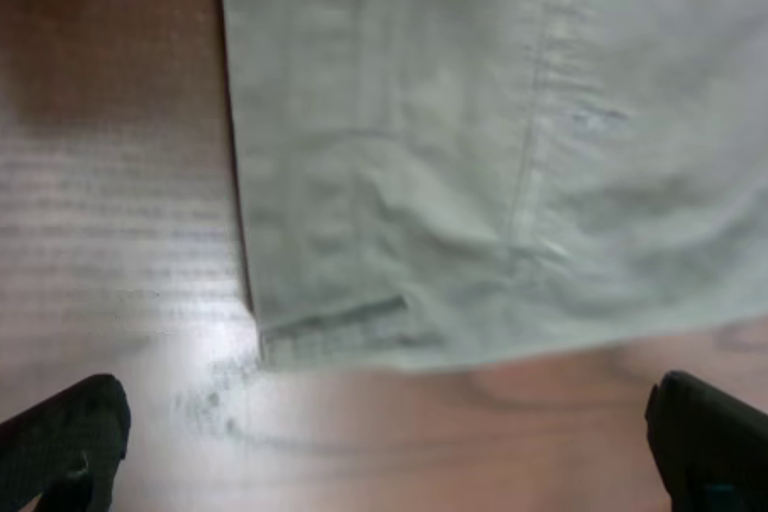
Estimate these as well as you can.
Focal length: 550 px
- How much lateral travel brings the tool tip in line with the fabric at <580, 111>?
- Right 7.7 centimetres
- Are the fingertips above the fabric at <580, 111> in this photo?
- No
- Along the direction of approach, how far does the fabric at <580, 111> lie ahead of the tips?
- 14.5 centimetres
